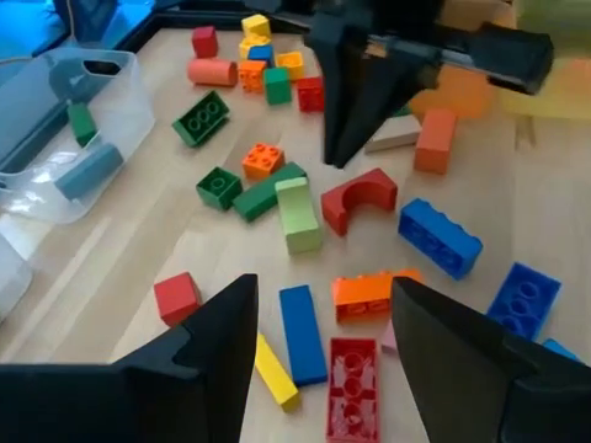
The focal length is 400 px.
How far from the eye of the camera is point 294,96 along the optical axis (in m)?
0.488

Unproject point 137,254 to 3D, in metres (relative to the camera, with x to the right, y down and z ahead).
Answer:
(-0.149, 0.031, 0.367)

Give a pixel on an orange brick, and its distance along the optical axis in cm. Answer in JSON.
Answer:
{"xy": [365, 292], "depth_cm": 28.6}

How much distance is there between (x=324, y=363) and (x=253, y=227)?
0.147m

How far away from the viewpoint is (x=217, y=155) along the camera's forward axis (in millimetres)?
437

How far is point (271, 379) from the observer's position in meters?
0.262

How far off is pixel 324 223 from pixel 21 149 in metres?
0.374

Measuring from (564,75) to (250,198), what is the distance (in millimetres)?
318

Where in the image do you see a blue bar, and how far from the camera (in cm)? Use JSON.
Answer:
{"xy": [301, 332], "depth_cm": 29.1}

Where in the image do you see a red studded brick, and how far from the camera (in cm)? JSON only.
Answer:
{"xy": [350, 384], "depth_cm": 25.9}

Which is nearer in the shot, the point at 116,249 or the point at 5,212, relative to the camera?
the point at 116,249

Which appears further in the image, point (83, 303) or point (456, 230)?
point (83, 303)

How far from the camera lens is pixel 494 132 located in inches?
16.35

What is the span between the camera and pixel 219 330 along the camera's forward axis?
0.072 metres

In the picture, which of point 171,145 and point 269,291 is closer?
point 269,291

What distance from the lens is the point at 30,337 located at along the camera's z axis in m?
0.323

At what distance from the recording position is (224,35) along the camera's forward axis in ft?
1.985

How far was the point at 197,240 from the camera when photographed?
14.52 inches

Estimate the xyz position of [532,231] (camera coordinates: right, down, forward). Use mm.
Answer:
(197, 9, 339)

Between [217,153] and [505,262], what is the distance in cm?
30.0
